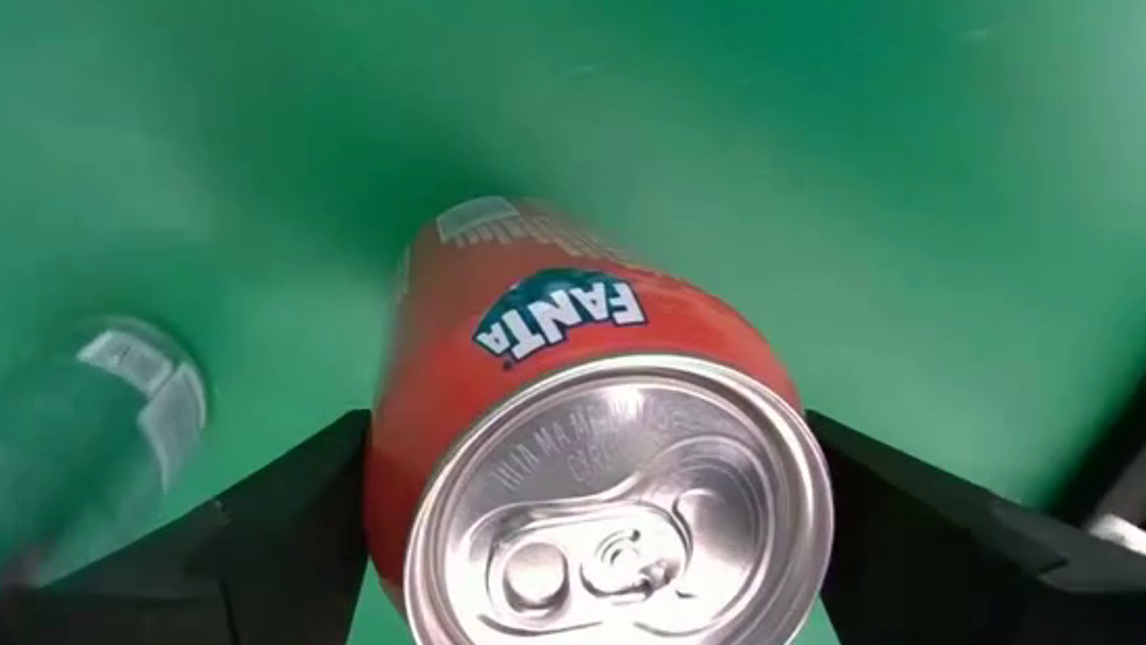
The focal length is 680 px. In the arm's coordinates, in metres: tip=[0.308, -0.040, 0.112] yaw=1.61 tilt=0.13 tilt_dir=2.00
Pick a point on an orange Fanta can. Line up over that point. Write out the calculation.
Orange Fanta can: pixel (589, 485)
Spot straight below the gripper: (598, 446)
Gap right in the picture ≈ -0.008 m
Gap up in the picture ≈ 0.009 m, ignoring height (the point only appears below the landing spot because of the viewpoint)
Picture right, in the arm's axes = (cos(yaw), sin(yaw)) = (cos(1.61), sin(1.61)) = (-0.039, 0.999)
Picture up, in the arm's axes = (-sin(yaw), cos(yaw)) = (-0.999, -0.039)
Move = gap right × picture right + gap up × picture up = -0.008 × (-0.039, 0.999) + 0.009 × (-0.999, -0.039) = (-0.009, -0.008) m
Target = tip + move = (0.308, -0.040) + (-0.009, -0.008) = (0.299, -0.048) m
Distance to move = √((-0.009)² + (-0.008)²) = 0.012 m
Lined up to begin with (within 0.02 m)? 0.012 < 0.02, so yes
